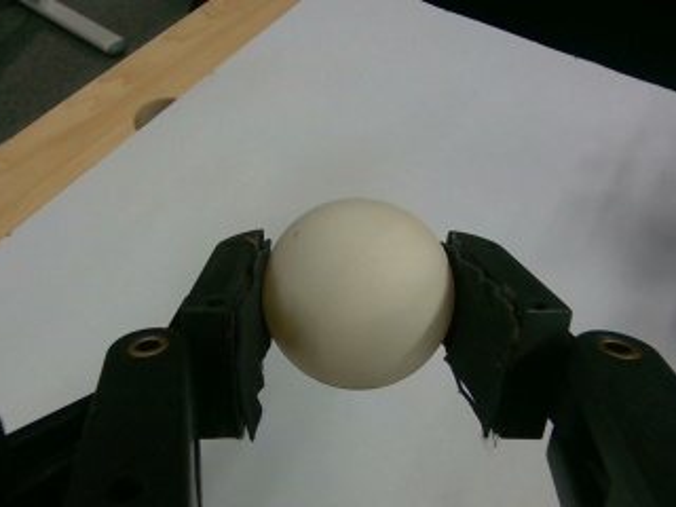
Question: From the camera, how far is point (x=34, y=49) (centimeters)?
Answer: 135.2 cm

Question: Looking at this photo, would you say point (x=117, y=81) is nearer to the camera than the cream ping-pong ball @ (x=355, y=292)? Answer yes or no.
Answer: no

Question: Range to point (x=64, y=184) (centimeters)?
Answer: 33.4 cm

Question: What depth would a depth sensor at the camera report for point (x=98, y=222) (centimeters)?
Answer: 29.3 cm

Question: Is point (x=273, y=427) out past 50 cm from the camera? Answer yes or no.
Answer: no

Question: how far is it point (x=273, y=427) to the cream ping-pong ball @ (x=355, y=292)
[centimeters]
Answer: 18.5 cm

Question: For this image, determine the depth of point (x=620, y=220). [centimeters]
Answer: 32.5 cm

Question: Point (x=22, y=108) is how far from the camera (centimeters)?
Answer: 122.1 cm

